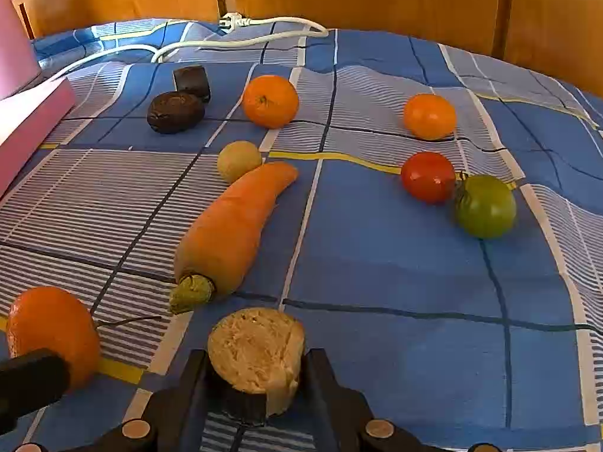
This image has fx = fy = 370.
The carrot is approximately 29 mm in width.
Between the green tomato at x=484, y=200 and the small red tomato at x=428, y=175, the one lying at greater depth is the small red tomato.
